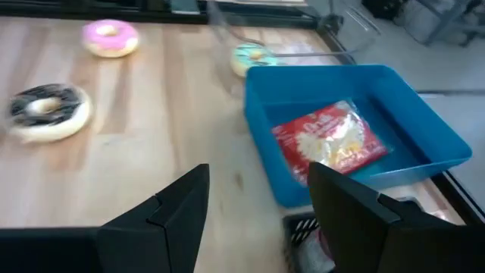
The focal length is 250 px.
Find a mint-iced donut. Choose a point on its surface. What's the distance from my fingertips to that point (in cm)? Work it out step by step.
Where the fingertips would meet: pixel (265, 176), depth ≈ 10.9 cm
Mint-iced donut: pixel (251, 55), depth ≈ 40.8 cm
Forward = object depth − fingertip depth = 40.8 − 10.9 = 29.9 cm
Right of the fingertips ≈ 0.7 cm
Down from the fingertips ≈ -15.0 cm
Distance = √(forward² + right² + down²) = √(29.9² + 0.7² + (-15.0)²) = 33.5 cm
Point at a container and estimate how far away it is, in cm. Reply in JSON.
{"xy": [289, 90], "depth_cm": 38.1}
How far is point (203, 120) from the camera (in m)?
0.349
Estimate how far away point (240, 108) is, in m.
0.376
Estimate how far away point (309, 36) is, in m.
0.566
